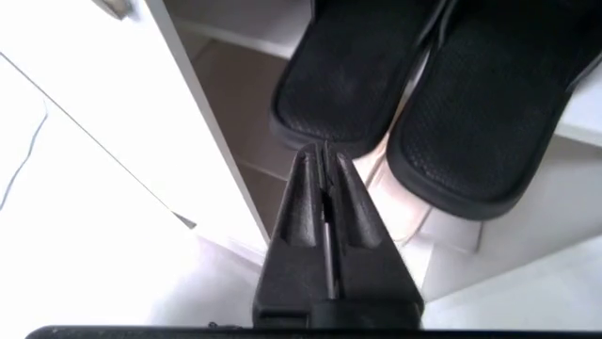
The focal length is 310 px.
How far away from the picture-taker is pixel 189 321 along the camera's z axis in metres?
0.73

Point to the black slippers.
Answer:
(357,75)

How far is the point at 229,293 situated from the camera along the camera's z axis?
0.73 meters

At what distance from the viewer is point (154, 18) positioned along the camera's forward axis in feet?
0.83
